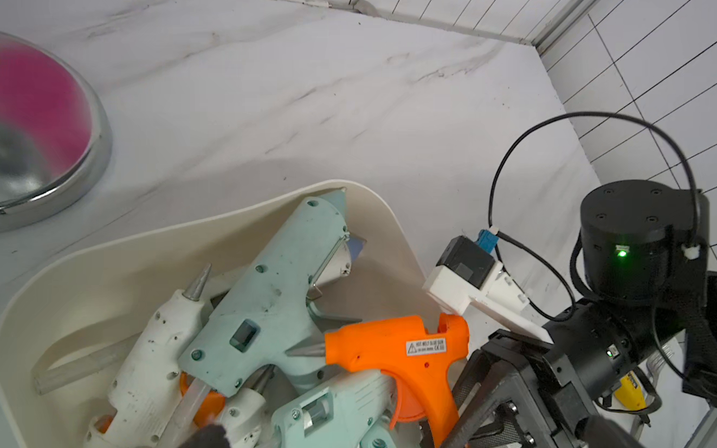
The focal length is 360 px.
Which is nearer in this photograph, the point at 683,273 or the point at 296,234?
the point at 683,273

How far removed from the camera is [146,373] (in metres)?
0.233

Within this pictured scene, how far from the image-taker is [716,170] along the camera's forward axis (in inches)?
20.73

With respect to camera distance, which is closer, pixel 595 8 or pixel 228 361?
pixel 228 361

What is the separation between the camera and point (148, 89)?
35.8 centimetres

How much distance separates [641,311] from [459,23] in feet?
1.920

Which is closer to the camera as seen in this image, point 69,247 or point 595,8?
point 69,247

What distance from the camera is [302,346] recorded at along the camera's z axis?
0.241 m

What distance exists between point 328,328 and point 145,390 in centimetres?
11.3

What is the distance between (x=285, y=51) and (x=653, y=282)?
41.7 centimetres

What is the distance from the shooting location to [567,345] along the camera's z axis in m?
0.210

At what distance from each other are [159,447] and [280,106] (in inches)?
12.12

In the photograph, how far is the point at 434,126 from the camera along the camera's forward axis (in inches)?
19.96

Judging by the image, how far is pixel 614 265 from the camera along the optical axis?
196 mm

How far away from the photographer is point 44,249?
11.13 inches

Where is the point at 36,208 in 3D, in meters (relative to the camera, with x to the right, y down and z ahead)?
(-0.219, -0.010, 0.278)

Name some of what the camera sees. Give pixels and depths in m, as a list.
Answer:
- orange glue gun [401,354]: 0.224 m
- cream storage box [29,297]: 0.214 m

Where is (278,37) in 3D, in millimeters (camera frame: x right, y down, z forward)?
(-90, -204, 444)
